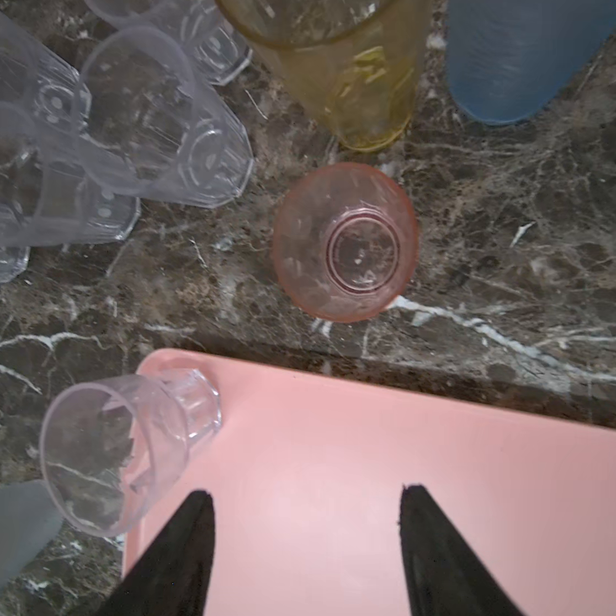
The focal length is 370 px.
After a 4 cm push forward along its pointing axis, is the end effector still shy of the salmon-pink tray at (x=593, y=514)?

Yes.

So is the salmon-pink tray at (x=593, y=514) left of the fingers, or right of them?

Right.

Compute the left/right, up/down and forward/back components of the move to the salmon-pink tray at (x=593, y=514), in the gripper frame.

17.1 cm to the right, 12.0 cm down, 7.9 cm forward.

